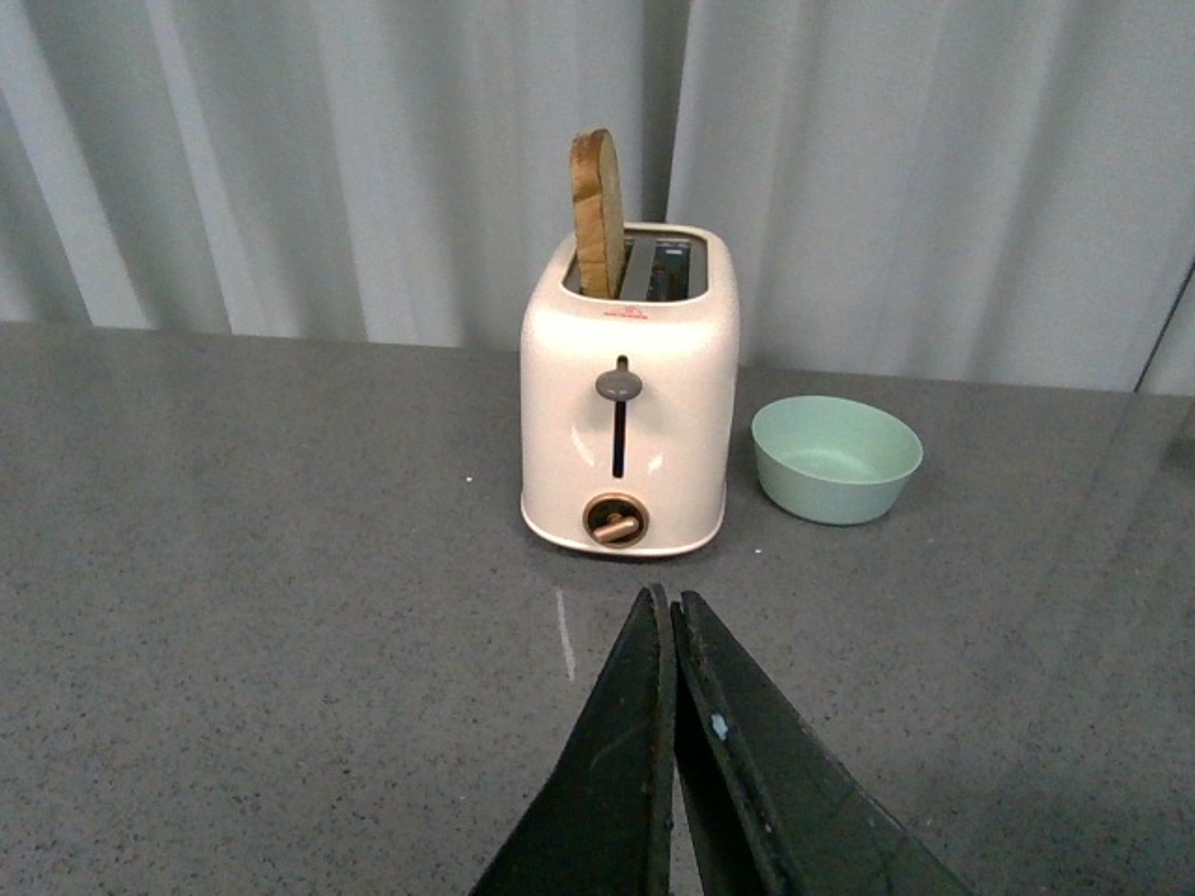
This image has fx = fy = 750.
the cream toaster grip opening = 12cm.
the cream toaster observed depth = 39cm.
